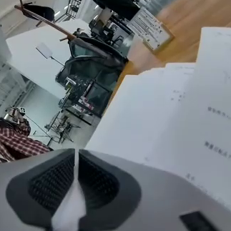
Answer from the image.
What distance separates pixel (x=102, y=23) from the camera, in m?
I'd say 2.626 meters.
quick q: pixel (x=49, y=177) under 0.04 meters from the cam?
No
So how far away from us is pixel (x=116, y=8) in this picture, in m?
I'd estimate 1.021 meters.
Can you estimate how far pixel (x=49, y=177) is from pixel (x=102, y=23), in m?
About 3.801 meters.
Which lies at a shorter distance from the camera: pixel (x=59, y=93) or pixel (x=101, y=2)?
Pixel (x=101, y=2) sits closer.
